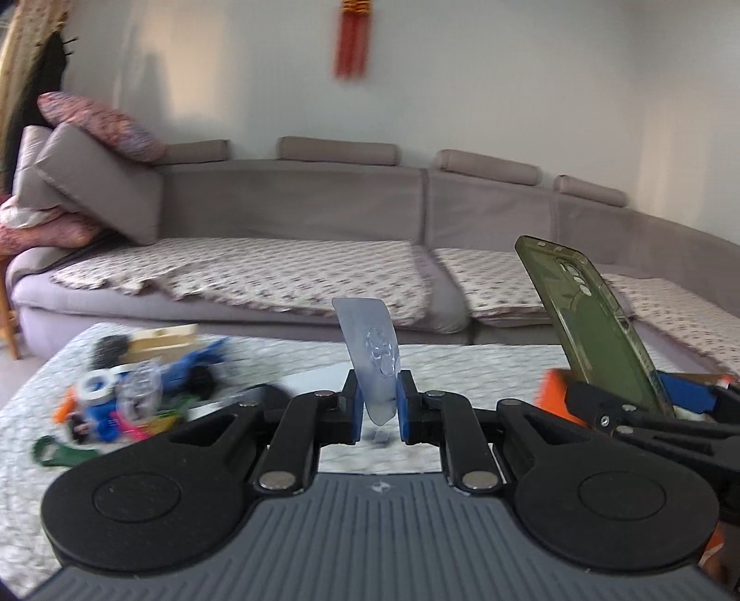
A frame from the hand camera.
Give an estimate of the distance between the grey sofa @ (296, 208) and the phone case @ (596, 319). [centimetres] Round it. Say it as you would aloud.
one hundred sixteen centimetres
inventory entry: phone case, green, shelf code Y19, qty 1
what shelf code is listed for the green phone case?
the shelf code listed is Y19.
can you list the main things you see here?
there's a long sofa with cushions, a table with a pile of small colourful items, a green phone case, a translucent piece held in the gripper, and a red hanging decoration on the wall.
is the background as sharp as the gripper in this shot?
no, the gripper is fairly sharp but the background is soft and a bit blurry.
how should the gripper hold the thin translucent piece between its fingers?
gently, so it doesn't bend or slip
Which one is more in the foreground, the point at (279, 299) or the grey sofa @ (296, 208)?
the point at (279, 299)
